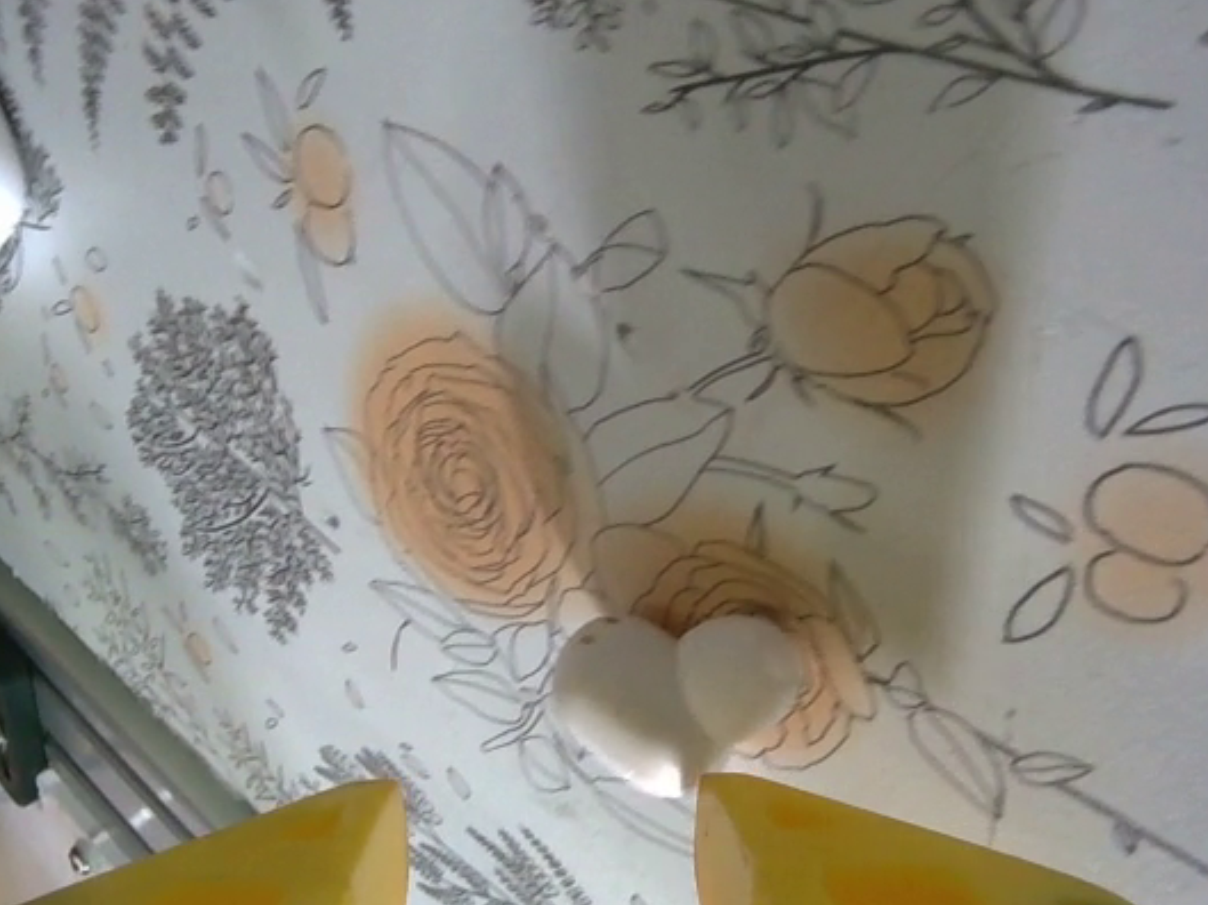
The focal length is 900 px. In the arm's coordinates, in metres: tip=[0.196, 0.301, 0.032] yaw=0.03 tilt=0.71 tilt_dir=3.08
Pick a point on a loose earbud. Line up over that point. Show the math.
Loose earbud: pixel (677, 698)
Spot straight below the gripper: (604, 773)
Error right in the picture ~ 0.006 m
Error up in the picture ~ 0.011 m
Picture right, in the arm's axes = (cos(yaw), sin(yaw)) = (cos(0.03), sin(0.03)) = (1.000, 0.030)
Picture up, in the arm's axes = (-sin(yaw), cos(yaw)) = (-0.030, 1.000)
Move = error right * picture right + error up * picture up = 0.006 * (1.000, 0.030) + 0.011 * (-0.030, 1.000) = (0.006, 0.011) m
Goal = tip + move = (0.196, 0.301) + (0.006, 0.011) = (0.202, 0.312) m
Distance to move = sqrt(0.006**2 + 0.011**2) = 0.013 m
Lined up before the move (within 0.02 m)? 0.013 < 0.02, so yes
